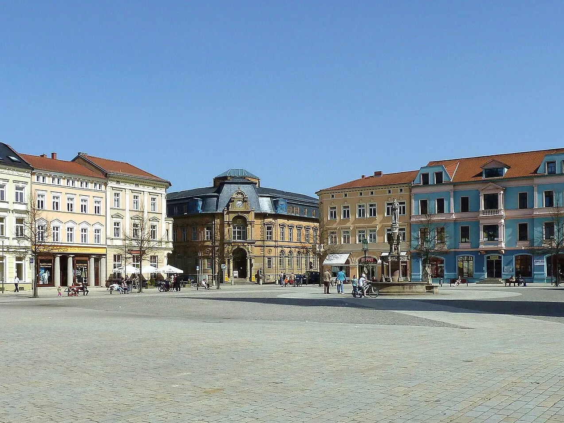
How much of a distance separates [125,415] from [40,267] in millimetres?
62209

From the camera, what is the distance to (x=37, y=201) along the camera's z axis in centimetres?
6697

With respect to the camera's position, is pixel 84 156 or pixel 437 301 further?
pixel 84 156

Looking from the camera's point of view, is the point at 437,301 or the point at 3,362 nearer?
the point at 3,362

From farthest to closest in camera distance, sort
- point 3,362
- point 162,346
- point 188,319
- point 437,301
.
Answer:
point 437,301
point 188,319
point 162,346
point 3,362

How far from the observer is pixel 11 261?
211 feet

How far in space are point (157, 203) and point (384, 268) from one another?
24.1 metres

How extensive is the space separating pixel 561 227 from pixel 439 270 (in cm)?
1312

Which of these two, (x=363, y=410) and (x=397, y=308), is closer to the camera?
(x=363, y=410)

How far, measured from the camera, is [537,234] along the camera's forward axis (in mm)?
74091

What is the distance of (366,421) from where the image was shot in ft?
26.2

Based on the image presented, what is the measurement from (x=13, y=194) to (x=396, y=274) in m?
36.0

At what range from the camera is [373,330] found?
18892 millimetres

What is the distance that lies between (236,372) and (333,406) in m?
2.87

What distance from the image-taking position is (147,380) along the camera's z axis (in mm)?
10619

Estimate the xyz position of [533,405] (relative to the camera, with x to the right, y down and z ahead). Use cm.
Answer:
(285, 219, 878)

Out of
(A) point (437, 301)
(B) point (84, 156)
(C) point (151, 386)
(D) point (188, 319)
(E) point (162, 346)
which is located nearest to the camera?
(C) point (151, 386)

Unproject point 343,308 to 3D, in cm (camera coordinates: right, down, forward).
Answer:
(240, 380, 3023)

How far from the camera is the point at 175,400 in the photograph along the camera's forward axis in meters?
9.13

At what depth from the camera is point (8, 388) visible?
32.8 ft

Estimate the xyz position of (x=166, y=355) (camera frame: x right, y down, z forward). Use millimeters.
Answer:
(-2020, 2516, 13405)

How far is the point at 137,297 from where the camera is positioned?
46.1 metres

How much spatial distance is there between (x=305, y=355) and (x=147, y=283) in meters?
60.1
